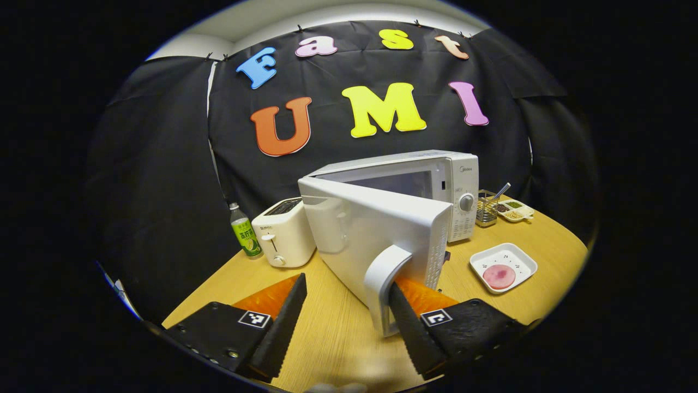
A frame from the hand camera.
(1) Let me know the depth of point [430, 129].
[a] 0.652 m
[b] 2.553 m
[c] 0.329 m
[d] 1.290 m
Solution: [a] 0.652 m
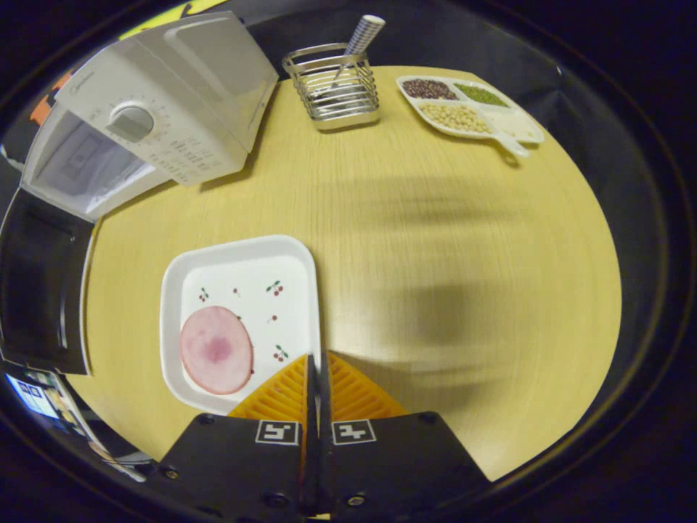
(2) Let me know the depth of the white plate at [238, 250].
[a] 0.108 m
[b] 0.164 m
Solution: [b] 0.164 m
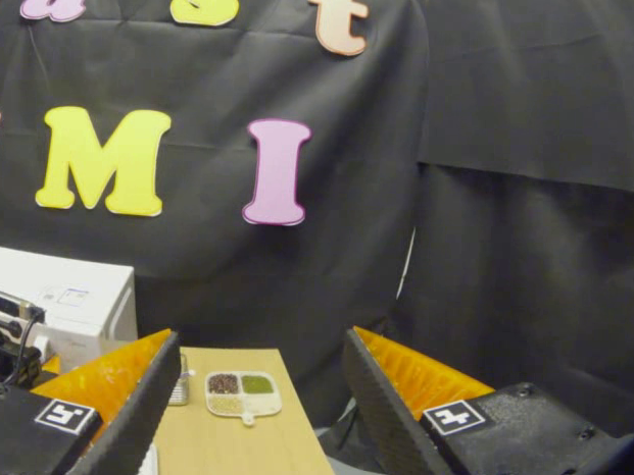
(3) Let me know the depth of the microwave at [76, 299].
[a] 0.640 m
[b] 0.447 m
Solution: [b] 0.447 m
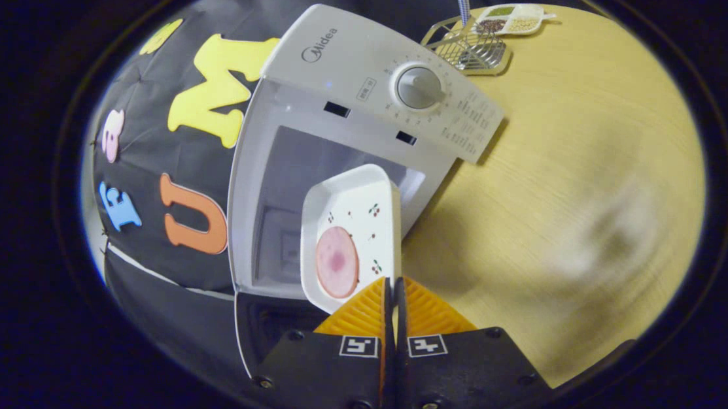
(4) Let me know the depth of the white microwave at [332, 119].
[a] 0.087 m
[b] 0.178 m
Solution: [b] 0.178 m
